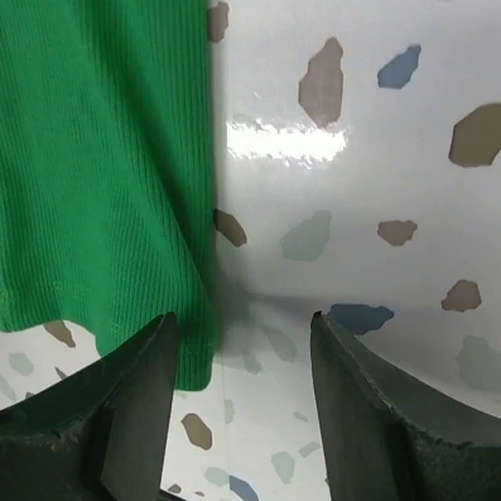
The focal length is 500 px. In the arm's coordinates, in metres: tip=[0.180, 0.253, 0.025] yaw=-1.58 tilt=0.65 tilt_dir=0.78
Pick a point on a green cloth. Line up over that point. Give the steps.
Green cloth: at (25, 102)
Where the gripper would land: (266, 304)
Error right in the picture ≈ -0.084 m
Error up in the picture ≈ 0.060 m
Picture right, in the arm's axes = (cos(yaw), sin(yaw)) = (cos(-1.58), sin(-1.58)) = (-0.009, -1.000)
Picture up, in the arm's axes = (-sin(yaw), cos(yaw)) = (1.000, -0.009)
Move = error right · picture right + error up · picture up = -0.084 · (-0.009, -1.000) + 0.060 · (1.000, -0.009) = (0.061, 0.083) m
New position = tip + move = (0.180, 0.253) + (0.061, 0.083) = (0.241, 0.336) m
Distance to move = √(0.061² + 0.083²) = 0.103 m
Lined up before the move (within 0.02 m)? 0.103 ≥ 0.02, so no
